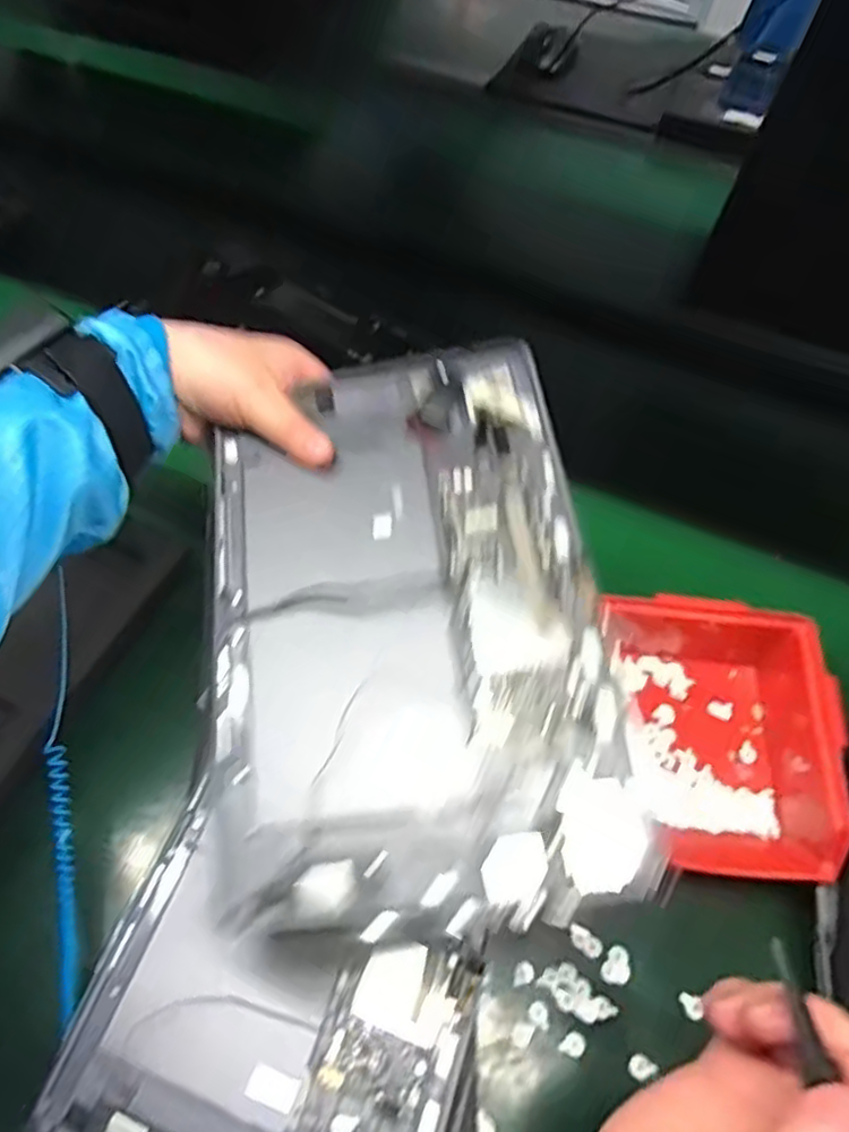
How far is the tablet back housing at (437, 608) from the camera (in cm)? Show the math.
Edges: (445, 351), (445, 937)
Real span ≈ 26.3 cm
Apparent span = 937 − 351 = 586 px
Focal length ≈ 770 px
Distance from the camera = focal length × real span / apparent span = 770 × 26.3 / 586 = 34.6 cm
